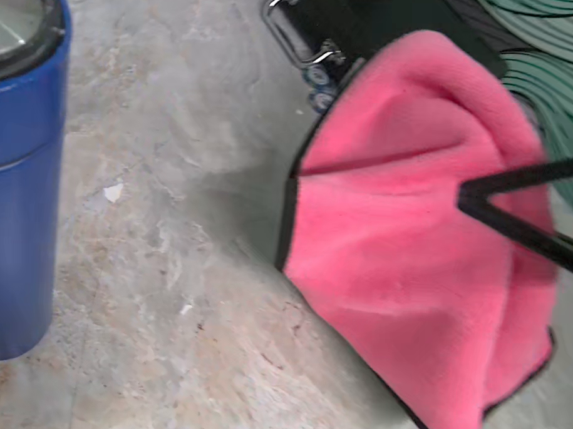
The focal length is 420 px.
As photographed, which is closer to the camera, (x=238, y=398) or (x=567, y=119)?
(x=238, y=398)

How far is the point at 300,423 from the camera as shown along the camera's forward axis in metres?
0.321

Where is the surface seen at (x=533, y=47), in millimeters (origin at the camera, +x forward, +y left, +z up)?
(720, -325, 218)

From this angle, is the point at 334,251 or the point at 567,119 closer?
the point at 334,251

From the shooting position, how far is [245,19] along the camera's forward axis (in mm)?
558

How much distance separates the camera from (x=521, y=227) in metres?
0.273

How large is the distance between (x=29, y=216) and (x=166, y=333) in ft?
0.609

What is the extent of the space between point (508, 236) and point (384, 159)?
7.9 cm

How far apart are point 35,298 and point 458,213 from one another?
0.255 m

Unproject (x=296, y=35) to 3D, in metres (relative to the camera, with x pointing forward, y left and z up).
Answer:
(0.583, -0.006, 0.218)

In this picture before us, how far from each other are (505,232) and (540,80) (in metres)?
0.527

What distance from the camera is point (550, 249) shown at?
0.866 feet

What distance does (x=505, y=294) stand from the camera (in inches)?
11.68

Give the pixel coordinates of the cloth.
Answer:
[409, 245]

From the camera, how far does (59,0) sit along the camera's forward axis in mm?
110

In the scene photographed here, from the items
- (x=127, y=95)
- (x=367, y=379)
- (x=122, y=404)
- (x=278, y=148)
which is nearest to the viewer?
(x=122, y=404)

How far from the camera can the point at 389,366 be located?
0.325 m

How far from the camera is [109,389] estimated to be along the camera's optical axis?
262 millimetres
